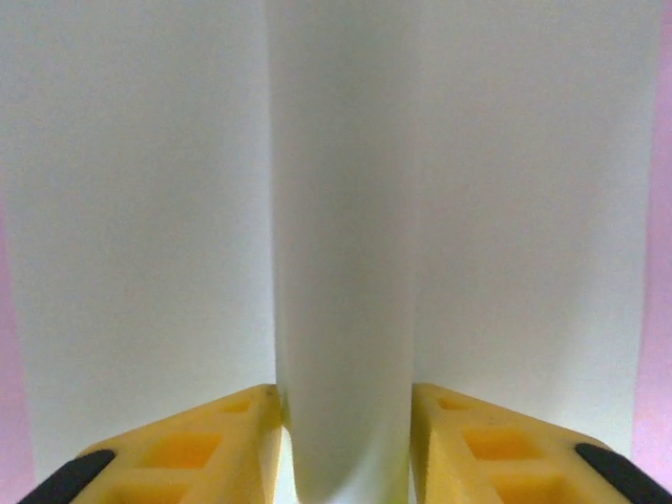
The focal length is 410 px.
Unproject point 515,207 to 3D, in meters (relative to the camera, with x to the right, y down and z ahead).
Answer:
(0.041, -0.010, 0.094)

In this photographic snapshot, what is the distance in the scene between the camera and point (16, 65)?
8.0cm

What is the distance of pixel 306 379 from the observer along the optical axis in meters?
0.079

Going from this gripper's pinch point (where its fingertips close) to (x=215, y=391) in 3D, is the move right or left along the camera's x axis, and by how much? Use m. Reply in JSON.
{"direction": "left", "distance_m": 0.031}

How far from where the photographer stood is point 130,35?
8.0 centimetres

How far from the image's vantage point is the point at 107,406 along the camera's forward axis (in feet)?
0.330

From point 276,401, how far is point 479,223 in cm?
6.0

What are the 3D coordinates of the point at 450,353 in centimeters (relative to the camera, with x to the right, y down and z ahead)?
(2.8, 2.5, 10.3)

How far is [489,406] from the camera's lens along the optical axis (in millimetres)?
78

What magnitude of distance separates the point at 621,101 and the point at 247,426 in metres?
0.102

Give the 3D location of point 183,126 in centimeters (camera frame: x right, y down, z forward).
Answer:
(-3.2, -2.6, 8.5)

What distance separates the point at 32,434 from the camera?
0.331 ft

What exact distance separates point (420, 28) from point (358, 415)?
0.251 ft

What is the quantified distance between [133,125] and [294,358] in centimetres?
5.8

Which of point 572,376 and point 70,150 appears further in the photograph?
point 572,376

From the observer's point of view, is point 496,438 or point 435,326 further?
point 435,326

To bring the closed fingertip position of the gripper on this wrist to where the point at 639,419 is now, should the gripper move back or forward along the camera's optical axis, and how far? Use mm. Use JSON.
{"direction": "forward", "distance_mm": 18}

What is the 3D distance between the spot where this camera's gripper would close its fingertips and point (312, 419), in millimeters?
17

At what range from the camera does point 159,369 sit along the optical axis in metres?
0.099

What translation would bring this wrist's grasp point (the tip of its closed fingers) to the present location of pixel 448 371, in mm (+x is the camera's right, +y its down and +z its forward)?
(27, -5, 10)

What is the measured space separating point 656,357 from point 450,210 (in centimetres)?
7.0

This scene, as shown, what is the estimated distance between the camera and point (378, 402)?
0.077m

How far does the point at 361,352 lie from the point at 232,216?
4.1 centimetres

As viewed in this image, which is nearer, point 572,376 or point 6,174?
point 6,174

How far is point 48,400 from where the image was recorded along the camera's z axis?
99 mm
